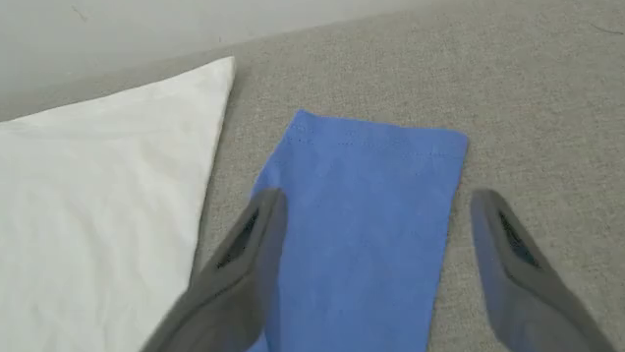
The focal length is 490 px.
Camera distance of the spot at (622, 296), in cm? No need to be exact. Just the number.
18
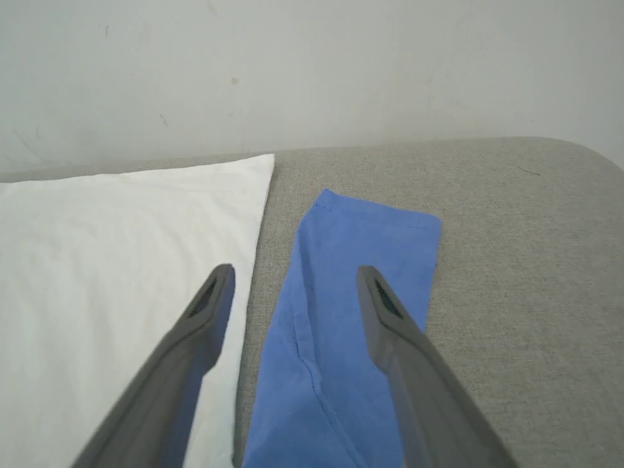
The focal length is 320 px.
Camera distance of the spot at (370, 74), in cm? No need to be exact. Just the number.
46
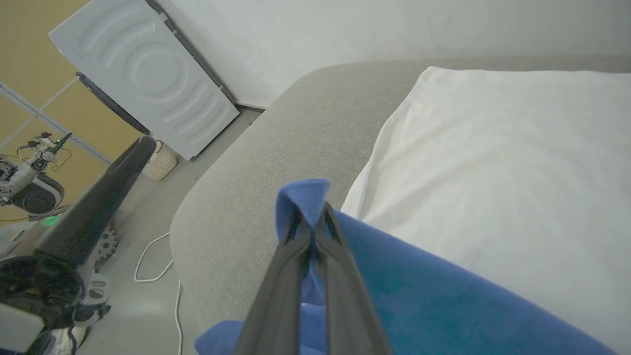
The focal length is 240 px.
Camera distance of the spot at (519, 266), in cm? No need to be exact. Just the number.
14
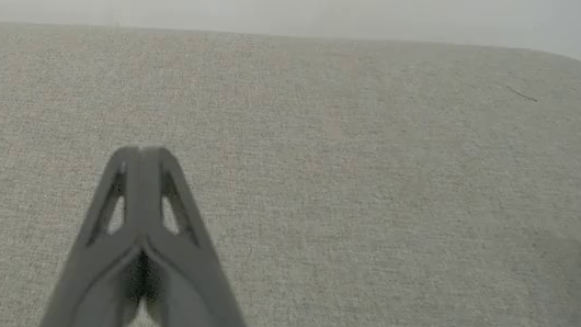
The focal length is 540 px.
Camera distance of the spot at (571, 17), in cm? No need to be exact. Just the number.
61
